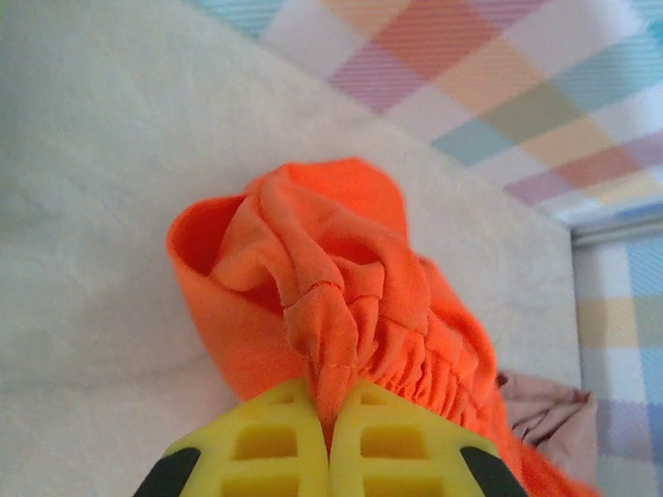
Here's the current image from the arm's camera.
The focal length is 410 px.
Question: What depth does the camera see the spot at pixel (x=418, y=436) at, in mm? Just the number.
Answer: 69

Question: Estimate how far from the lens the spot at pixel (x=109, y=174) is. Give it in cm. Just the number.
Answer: 31.2

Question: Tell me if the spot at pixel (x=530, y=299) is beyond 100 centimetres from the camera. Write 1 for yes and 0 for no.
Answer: 0

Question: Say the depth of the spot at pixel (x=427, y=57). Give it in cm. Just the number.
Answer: 41.7

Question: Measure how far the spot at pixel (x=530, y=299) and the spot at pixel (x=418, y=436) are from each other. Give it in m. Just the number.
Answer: 0.647

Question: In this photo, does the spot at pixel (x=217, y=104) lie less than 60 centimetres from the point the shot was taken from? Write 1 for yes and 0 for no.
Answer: 1

